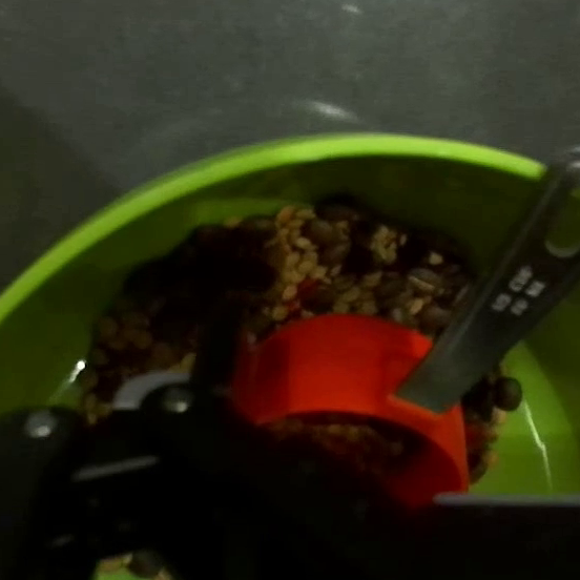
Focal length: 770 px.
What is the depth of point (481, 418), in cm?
23.3
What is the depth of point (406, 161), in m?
0.145
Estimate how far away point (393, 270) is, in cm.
21.4
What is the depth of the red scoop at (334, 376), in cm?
19.8
